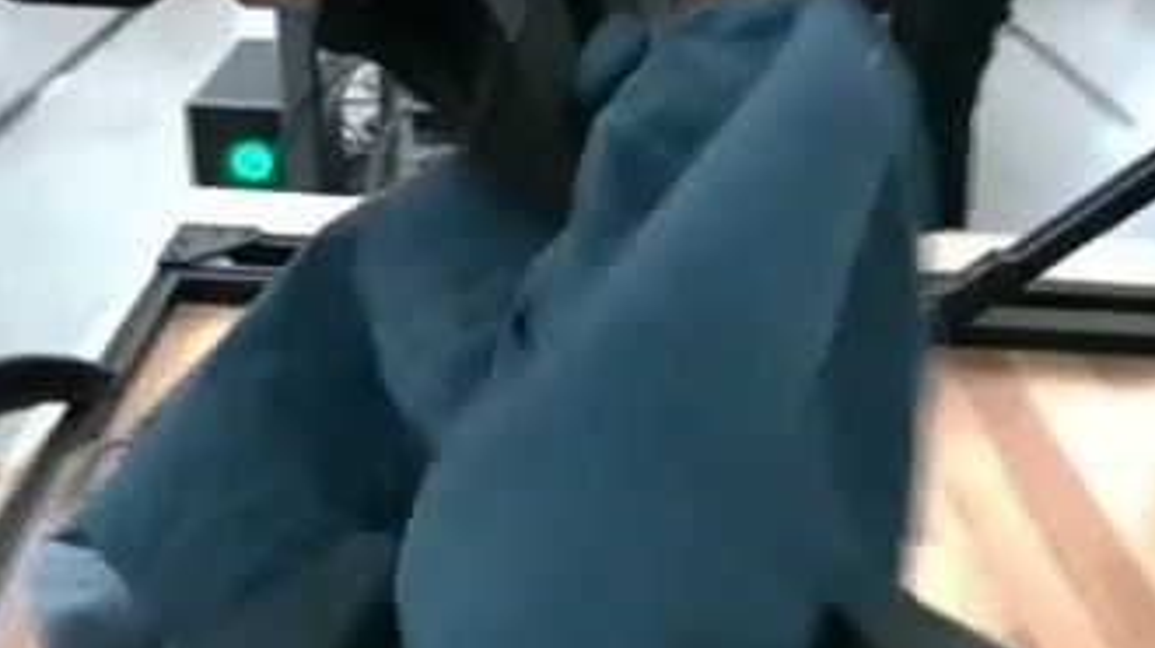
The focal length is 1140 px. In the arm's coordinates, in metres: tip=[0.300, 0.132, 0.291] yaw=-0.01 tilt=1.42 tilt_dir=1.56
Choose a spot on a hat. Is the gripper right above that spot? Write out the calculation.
Hat: pixel (600, 635)
Going straight down, the gripper lands at: (610, 599)
Error right in the picture ≈ -0.002 m
Error up in the picture ≈ -0.018 m
Picture right, in the arm's axes = (cos(yaw), sin(yaw)) = (cos(-0.01), sin(-0.01)) = (1.000, -0.010)
Picture up, in the arm's axes = (-sin(yaw), cos(yaw)) = (0.010, 1.000)
Move = error right × picture right + error up × picture up = -0.002 × (1.000, -0.010) + (-0.018) × (0.010, 1.000) = (-0.002, -0.018) m
Goal = tip + move = (0.300, 0.132) + (-0.002, -0.018) = (0.298, 0.114) m
Length of the move = √((-0.002)² + (-0.018)²) = 0.018 m
Lined up (within 0.02 m)? 0.018 < 0.02, so yes
